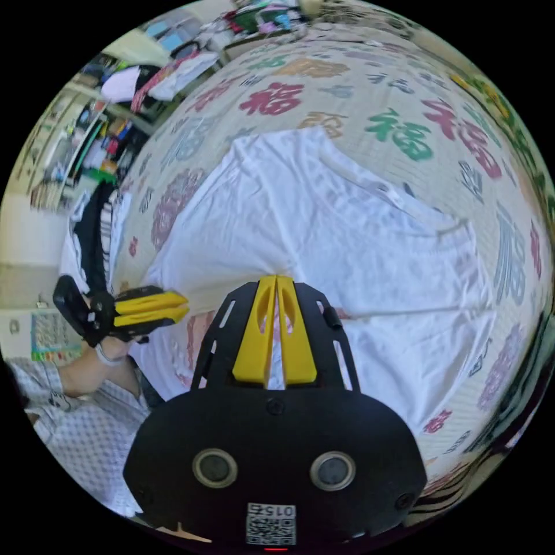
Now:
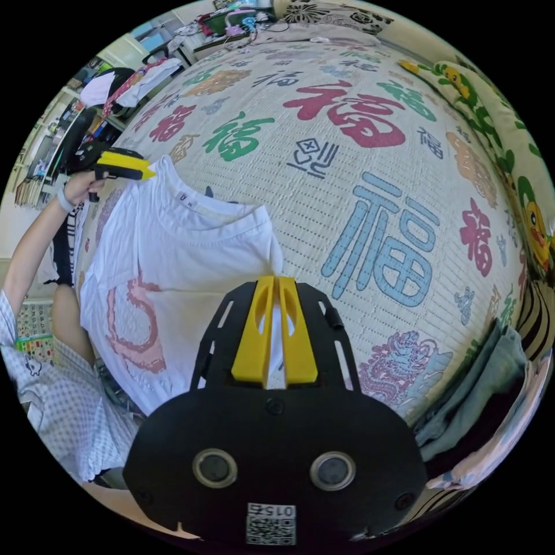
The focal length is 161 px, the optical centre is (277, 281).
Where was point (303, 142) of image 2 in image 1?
[462, 163]
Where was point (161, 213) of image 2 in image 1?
[331, 202]
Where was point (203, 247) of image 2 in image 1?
[418, 257]
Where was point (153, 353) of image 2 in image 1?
hidden
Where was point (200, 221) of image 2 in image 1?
[408, 223]
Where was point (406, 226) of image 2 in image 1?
out of view
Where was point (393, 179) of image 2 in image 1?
out of view
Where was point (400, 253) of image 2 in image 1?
out of view
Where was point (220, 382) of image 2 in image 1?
on the gripper
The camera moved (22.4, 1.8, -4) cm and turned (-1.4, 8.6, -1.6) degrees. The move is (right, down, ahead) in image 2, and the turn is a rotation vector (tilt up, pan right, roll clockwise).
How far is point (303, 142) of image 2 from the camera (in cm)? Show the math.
Same point in image 1: (462, 163)
Lens distortion: too large to triangulate
Estimated depth ~ 17.1 cm
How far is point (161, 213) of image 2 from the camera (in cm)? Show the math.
Same point in image 1: (331, 202)
Lens distortion: too large to triangulate
Estimated depth ~ 20.7 cm
